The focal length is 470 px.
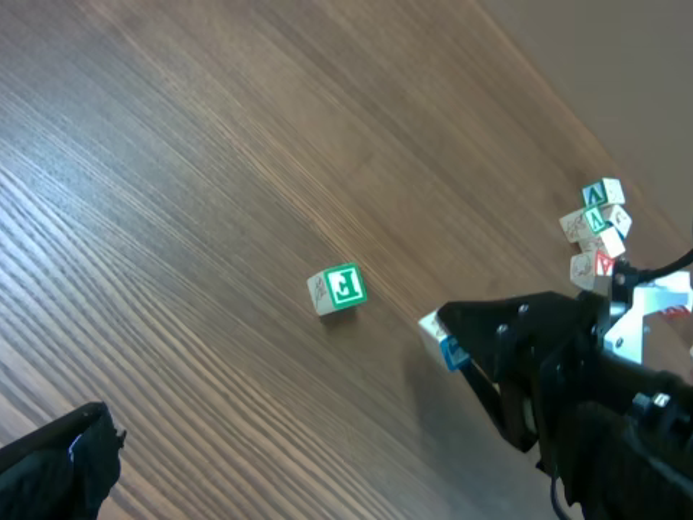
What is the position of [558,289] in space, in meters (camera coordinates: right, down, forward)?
(0.216, 0.030, 0.479)

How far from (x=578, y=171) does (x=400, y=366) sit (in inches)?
13.36

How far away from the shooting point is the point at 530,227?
484 mm

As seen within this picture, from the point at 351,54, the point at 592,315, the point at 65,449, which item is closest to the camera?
the point at 65,449

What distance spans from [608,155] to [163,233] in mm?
533

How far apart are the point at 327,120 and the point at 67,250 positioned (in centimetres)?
22.6

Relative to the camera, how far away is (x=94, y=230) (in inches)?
11.90

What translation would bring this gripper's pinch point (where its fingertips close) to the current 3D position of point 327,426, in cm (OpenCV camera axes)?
(-1.3, 8.6, 24.2)

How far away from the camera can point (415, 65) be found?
47.1 centimetres

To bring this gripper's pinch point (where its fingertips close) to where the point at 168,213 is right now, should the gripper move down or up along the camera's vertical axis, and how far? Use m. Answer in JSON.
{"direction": "up", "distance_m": 0.067}

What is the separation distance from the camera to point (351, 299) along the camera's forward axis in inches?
13.32

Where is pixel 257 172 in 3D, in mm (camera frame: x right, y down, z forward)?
(-69, -68, 364)

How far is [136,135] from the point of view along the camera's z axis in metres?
0.330

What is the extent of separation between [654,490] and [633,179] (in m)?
0.624

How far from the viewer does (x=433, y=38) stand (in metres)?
0.493

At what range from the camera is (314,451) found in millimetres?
329

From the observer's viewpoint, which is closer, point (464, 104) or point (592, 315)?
point (592, 315)

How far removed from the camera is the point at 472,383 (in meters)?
0.317

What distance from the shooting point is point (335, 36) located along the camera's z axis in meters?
0.434

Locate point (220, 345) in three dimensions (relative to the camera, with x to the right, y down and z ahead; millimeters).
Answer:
(-86, 59, 319)

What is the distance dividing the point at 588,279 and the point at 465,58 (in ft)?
0.881

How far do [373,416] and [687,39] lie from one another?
481mm

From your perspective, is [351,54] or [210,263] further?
[351,54]

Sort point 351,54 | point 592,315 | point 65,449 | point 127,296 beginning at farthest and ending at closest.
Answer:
point 351,54 → point 127,296 → point 592,315 → point 65,449

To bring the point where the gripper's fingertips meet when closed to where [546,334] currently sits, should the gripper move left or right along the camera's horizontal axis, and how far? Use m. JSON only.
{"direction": "right", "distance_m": 0.109}

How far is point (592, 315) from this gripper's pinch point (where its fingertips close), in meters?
0.199

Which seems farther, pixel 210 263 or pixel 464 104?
pixel 464 104
